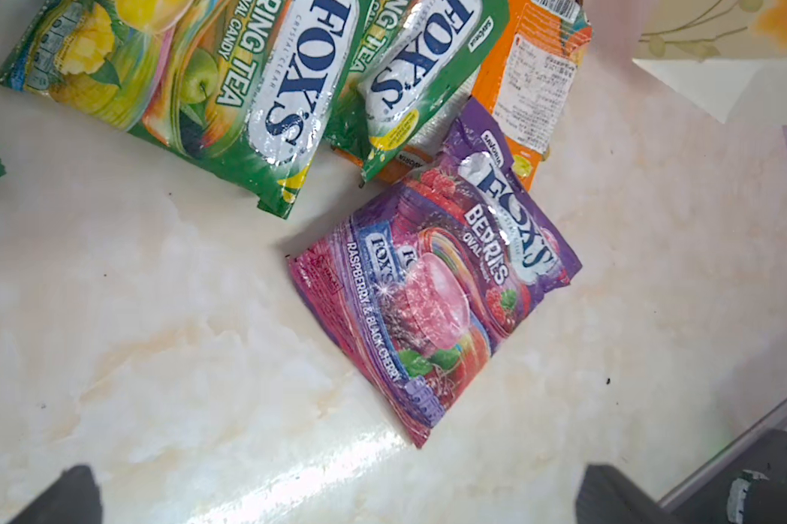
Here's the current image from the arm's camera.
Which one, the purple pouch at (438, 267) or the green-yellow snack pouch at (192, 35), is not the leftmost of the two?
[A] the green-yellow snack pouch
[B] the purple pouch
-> [B]
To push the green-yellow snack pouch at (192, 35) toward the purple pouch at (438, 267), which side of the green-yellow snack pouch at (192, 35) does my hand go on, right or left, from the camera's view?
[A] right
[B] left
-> [B]
